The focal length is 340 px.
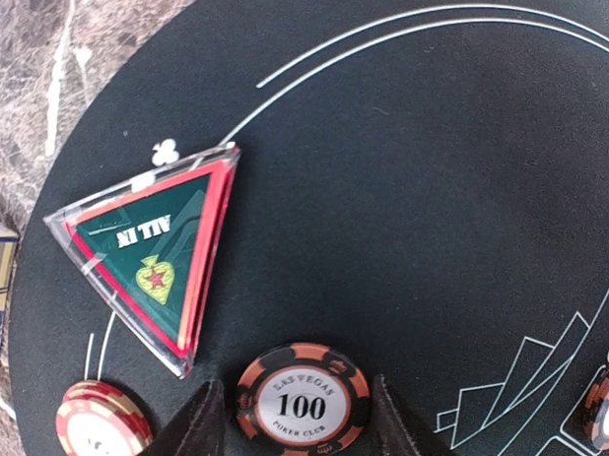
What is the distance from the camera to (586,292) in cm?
9.4

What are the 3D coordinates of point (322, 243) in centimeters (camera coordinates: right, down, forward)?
(0.5, 0.4, 9.6)

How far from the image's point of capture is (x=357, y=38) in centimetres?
9.7

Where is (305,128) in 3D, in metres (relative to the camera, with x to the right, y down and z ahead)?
(0.001, -0.029, 0.097)

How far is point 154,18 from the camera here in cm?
10.1

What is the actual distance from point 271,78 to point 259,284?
0.063m

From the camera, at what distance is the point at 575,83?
3.76 inches

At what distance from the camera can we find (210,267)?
95mm

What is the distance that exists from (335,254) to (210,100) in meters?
0.061

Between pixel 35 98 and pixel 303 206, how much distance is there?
0.120 m

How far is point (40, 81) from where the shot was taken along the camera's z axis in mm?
102

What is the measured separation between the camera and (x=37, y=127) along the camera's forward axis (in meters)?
0.102

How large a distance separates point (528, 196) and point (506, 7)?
7.6 cm

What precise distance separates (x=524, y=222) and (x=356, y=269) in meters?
0.059

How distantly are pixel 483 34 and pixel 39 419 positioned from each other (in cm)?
23.4

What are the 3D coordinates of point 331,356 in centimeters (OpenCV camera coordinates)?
(0.8, 3.6, 9.0)

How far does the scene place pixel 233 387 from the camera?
0.096m

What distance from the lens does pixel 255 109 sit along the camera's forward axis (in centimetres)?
9.7
